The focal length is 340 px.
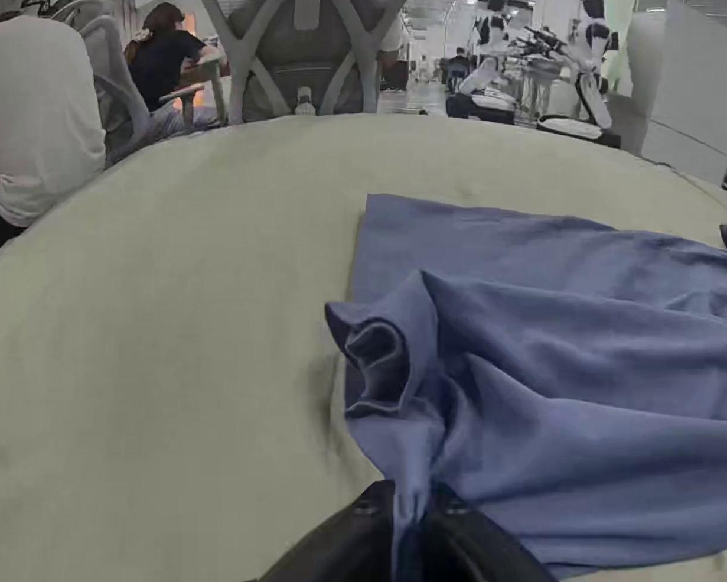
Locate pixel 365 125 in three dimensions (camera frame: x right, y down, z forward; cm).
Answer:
(-0.5, -35.5, 67.4)

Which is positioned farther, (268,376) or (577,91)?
(577,91)

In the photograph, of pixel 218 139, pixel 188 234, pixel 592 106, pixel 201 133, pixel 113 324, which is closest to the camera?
pixel 113 324

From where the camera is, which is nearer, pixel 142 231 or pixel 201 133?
pixel 142 231

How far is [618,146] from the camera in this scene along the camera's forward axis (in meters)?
2.068

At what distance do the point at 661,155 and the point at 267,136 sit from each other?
3156 mm

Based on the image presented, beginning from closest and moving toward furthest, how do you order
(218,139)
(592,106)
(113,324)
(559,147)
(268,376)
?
(268,376), (113,324), (559,147), (218,139), (592,106)

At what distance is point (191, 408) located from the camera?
0.458 ft

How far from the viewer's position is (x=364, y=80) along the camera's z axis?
908 mm

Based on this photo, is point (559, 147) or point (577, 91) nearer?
point (559, 147)

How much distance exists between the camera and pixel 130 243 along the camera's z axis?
302 mm

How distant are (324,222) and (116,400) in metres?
0.202

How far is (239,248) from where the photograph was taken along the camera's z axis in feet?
0.841

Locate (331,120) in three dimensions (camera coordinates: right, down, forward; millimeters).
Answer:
(-85, -411, 754)

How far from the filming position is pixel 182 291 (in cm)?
21.7

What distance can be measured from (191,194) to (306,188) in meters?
0.165

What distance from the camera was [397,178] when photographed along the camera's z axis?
0.369 meters

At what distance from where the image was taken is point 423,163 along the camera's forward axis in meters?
0.418

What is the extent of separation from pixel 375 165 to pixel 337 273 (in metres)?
0.249

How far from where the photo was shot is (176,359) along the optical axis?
0.543 ft

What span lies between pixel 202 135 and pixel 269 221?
0.753 m

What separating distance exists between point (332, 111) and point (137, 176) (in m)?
0.565

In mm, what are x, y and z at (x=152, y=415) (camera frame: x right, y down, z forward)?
(-105, 55, 137)
